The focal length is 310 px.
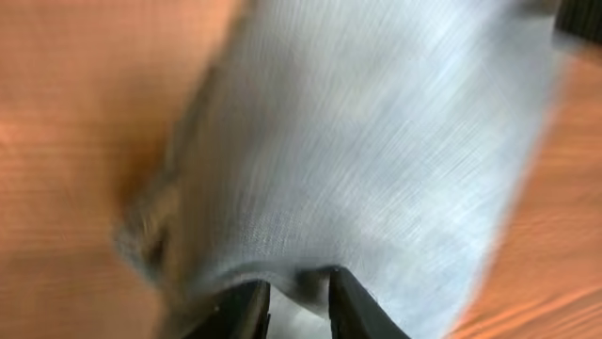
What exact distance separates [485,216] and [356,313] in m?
0.203

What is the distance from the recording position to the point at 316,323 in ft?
0.619

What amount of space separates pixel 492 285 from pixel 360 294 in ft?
0.728

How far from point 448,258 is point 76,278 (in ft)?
0.752

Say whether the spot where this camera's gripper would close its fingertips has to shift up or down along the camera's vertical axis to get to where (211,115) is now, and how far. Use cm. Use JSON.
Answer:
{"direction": "up", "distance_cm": 6.3}

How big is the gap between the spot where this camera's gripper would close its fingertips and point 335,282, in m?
0.015

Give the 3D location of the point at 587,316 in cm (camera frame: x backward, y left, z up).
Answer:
(-27.7, -26.0, -13.3)

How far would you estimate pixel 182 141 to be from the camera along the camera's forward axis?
0.158 m

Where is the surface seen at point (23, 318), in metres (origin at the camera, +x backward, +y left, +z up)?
(-0.150, 0.138, -0.073)

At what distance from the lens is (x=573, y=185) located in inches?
9.69

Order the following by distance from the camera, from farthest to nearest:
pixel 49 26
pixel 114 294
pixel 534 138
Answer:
pixel 534 138
pixel 114 294
pixel 49 26

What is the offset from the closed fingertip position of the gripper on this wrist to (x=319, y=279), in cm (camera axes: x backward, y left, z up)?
(-9.3, -1.2, -3.4)

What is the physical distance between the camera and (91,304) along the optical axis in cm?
15.7

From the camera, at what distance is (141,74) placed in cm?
14.8

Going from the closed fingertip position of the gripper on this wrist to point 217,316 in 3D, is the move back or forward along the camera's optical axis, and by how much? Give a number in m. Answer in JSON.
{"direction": "back", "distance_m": 0.034}

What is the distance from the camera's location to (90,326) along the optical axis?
6.25 inches

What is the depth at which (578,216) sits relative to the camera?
0.253m

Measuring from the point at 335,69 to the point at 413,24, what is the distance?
5.8 centimetres

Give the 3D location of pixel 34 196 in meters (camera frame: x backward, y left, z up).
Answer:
(-0.143, 0.127, -0.012)

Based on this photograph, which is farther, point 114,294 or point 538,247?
point 538,247

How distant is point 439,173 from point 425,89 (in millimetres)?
57

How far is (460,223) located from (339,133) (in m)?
0.115

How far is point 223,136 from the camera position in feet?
0.537

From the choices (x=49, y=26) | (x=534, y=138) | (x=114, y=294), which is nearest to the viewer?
(x=49, y=26)

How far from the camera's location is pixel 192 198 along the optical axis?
0.538 ft

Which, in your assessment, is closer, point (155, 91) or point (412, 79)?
point (155, 91)
